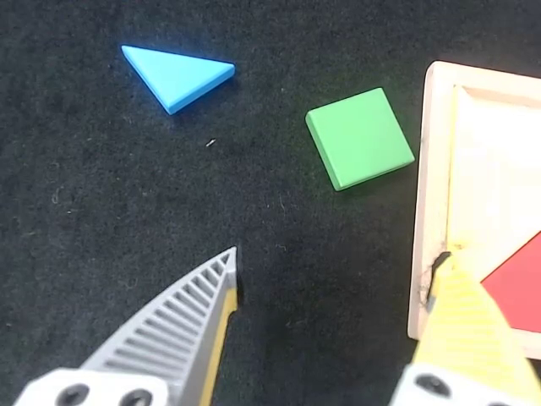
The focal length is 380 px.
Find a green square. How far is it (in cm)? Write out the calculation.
Position in the image: (360, 138)
Edges: (342, 99), (375, 177)
Size in pixels = √((375 − 342)² + (177 − 99)²) = 85 px
Real size ≈ 3.6 cm
Depth = focal length × real size / size in pixels = 380 × 3.6 / 85 = 16.1 cm
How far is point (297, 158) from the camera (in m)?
0.164
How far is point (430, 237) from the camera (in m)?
0.158
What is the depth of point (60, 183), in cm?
15.5
